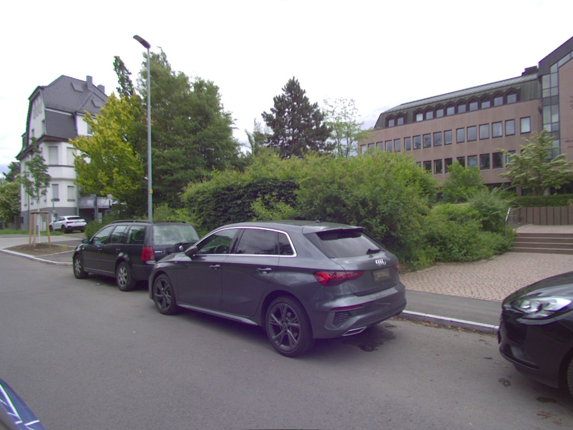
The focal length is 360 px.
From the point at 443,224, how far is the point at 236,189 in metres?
6.22

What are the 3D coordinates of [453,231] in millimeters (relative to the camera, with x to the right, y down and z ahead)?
(4580, 431, 9803)

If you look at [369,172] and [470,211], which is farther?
[470,211]

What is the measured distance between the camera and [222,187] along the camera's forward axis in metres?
12.0

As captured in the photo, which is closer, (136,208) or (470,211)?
(470,211)

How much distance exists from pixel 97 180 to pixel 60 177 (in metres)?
16.7

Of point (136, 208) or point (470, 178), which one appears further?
point (470, 178)

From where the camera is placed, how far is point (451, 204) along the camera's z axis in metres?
12.8

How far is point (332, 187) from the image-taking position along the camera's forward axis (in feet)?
27.2

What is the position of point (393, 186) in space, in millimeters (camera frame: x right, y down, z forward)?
(2604, -681, 8671)

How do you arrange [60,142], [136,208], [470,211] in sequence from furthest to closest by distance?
[60,142] > [136,208] > [470,211]

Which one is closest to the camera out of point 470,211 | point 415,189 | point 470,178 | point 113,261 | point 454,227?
point 113,261

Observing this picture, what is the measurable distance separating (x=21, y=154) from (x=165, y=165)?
31414mm

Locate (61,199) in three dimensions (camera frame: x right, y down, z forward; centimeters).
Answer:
(-2245, -155, 3560)

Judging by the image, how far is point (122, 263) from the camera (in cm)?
748

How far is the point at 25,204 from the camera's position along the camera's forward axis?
4376cm

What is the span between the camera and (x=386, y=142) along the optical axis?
5303cm

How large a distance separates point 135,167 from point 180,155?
293cm

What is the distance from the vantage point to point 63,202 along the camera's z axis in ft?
117

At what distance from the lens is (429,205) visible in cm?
886

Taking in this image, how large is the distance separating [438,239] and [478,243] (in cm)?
103

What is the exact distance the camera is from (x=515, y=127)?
4183 centimetres

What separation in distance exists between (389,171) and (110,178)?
2046cm
